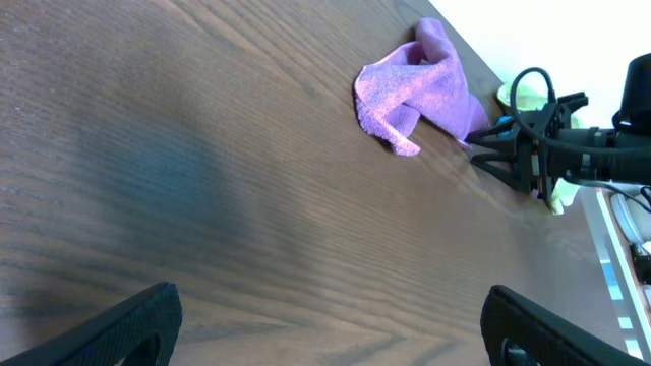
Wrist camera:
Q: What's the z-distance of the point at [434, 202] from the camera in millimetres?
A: 365 millimeters
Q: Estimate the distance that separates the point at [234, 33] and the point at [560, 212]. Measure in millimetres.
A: 698 millimeters
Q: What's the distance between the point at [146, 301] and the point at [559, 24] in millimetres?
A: 813 millimeters
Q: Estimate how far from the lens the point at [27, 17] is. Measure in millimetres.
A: 158 millimeters
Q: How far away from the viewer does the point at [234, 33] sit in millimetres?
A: 242 millimeters
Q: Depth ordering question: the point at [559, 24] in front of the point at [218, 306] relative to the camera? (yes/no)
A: No
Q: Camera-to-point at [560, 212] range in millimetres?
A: 656 millimeters
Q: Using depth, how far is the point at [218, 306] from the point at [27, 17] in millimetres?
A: 171 millimeters
